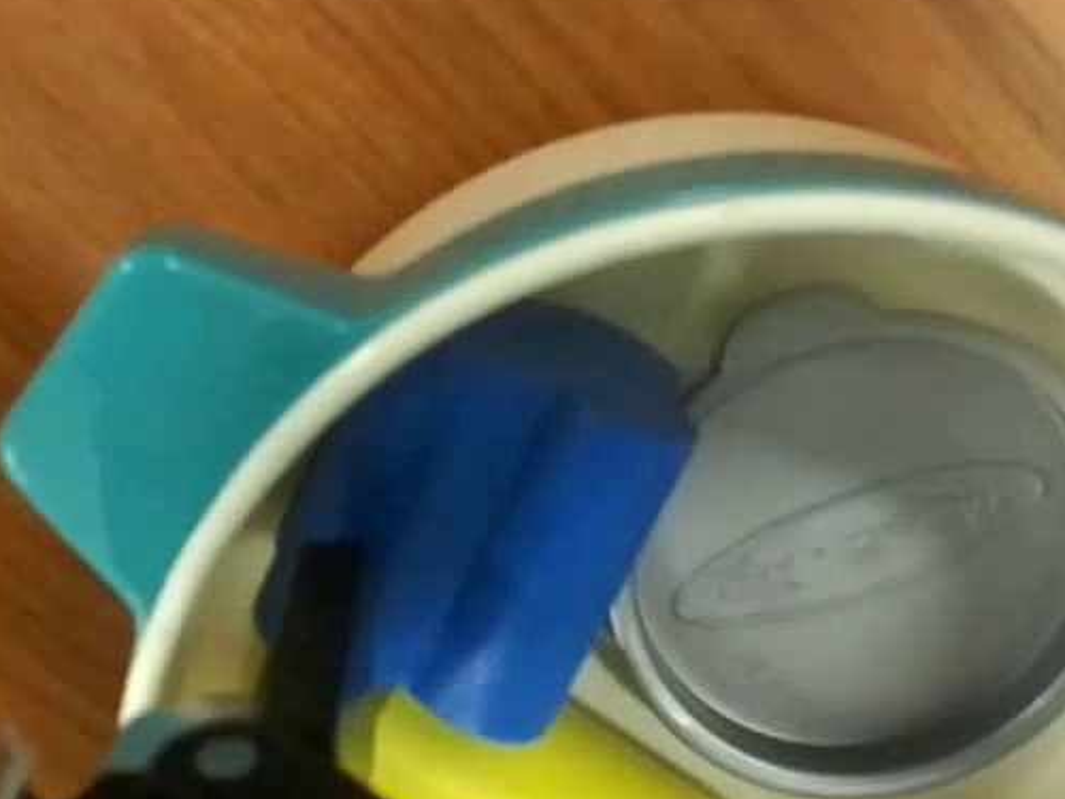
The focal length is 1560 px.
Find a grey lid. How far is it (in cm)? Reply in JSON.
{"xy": [867, 612], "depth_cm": 20.3}
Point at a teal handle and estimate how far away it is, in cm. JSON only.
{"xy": [214, 324], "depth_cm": 15.1}
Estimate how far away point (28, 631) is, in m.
0.210
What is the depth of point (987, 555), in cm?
19.9
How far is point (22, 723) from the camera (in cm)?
21.5
